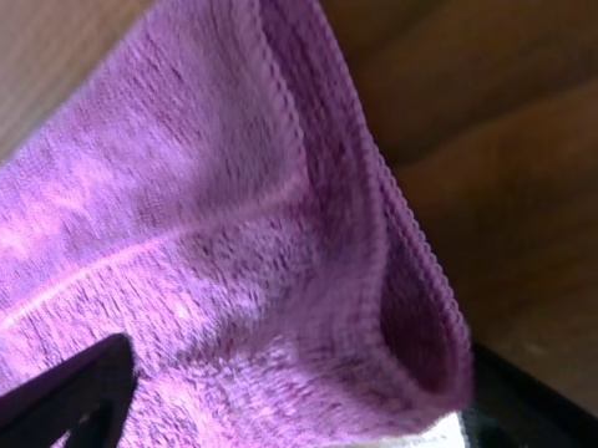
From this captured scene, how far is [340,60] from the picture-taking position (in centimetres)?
8.8

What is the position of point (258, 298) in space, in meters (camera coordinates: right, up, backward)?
(-0.011, -0.019, -0.106)

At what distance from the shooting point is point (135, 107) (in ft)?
0.364

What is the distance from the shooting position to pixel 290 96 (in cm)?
8.9

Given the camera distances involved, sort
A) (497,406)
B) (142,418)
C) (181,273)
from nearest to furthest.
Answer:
(497,406)
(181,273)
(142,418)

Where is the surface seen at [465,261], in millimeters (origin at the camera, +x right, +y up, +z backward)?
(38, -9, -92)

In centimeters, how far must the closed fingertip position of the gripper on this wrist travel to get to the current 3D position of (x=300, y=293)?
1.8

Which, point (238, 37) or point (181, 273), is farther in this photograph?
point (181, 273)

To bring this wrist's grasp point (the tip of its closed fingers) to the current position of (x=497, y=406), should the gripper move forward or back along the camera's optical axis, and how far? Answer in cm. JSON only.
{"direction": "back", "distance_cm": 1.8}

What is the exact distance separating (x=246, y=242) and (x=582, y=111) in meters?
0.077

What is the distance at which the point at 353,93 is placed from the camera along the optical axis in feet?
0.290

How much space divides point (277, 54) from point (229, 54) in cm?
1.2

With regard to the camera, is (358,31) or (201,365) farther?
(201,365)

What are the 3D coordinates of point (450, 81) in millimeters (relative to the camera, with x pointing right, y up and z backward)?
(32, 30, -85)

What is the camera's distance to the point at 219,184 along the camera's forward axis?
105 mm

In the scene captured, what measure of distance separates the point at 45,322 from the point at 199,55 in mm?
138

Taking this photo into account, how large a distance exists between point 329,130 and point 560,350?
0.069 m

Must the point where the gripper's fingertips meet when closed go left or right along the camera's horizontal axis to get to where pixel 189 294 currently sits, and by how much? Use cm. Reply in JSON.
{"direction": "left", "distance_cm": 3.1}

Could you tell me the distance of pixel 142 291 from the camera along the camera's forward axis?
13.0 cm

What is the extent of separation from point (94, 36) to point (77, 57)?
0.011 m

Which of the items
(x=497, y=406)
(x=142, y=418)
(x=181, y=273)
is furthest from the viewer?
(x=142, y=418)

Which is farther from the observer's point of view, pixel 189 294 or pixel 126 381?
pixel 189 294

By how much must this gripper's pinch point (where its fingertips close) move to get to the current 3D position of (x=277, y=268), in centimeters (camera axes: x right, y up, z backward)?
(-0.4, 2.3, -0.7)

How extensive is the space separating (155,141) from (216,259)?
3.7 centimetres

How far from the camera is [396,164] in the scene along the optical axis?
9.4cm

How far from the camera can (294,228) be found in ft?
0.320

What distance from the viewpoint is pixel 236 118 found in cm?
9.6
